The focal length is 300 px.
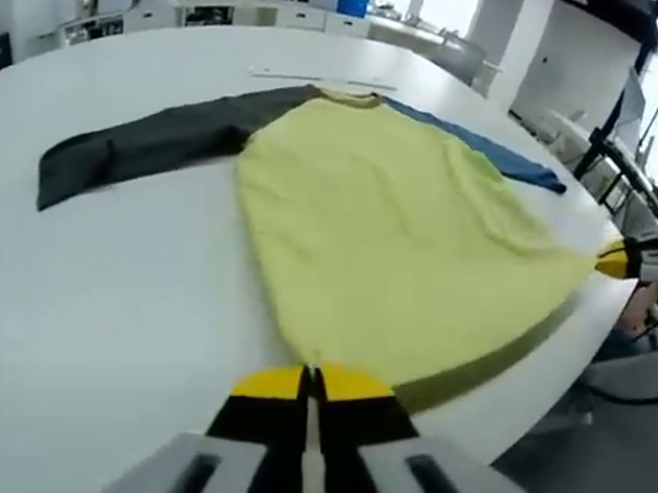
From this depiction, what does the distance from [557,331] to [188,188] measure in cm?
36.8

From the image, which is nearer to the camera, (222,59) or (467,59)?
(222,59)

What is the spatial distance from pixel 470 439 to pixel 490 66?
12.645ft

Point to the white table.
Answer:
(13, 319)

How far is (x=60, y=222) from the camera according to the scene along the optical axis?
0.18 meters

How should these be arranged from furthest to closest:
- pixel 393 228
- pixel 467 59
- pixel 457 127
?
pixel 467 59, pixel 457 127, pixel 393 228

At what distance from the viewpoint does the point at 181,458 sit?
0.05m

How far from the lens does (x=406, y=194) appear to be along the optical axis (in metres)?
0.28

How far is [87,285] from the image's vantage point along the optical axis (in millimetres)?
153

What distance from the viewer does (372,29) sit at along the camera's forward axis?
7.444ft

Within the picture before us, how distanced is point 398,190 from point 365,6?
2705mm

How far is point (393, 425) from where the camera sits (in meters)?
0.07

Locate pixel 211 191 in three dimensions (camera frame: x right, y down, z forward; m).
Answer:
(-0.100, -0.047, 0.239)

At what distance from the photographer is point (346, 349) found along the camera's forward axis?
0.15 m

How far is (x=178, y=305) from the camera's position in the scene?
166 millimetres

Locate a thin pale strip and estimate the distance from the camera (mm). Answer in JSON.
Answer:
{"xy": [319, 77], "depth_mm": 495}

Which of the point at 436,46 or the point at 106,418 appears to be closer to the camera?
the point at 106,418

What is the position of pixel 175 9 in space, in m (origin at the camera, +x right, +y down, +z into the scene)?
(-1.088, -1.745, 1.464)

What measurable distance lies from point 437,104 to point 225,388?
630mm
